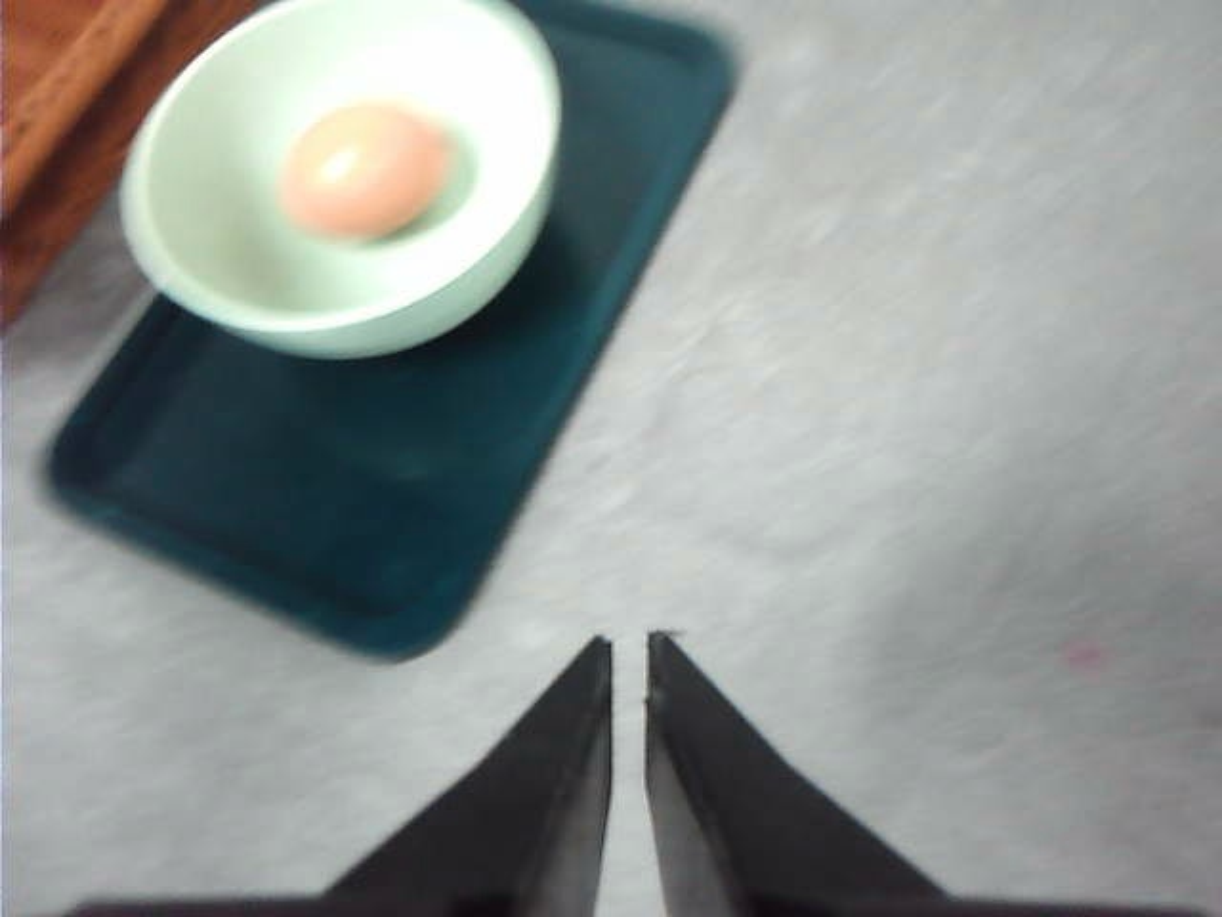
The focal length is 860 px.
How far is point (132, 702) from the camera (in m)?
0.274
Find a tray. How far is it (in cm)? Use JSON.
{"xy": [350, 491], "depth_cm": 29.0}
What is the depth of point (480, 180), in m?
0.312
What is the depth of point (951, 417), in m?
0.286
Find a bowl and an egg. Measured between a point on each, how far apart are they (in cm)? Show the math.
Bowl: pixel (214, 243), depth ≈ 28.1 cm
Egg: pixel (363, 172), depth ≈ 28.8 cm
Gap across the image ≈ 5.2 cm
Depth gap = 28.8 - 28.1 = 0.7 cm
Straight-line distance = √(gap across the image² + depth gap²) = √(5.2² + 0.7²) = 5.2 cm
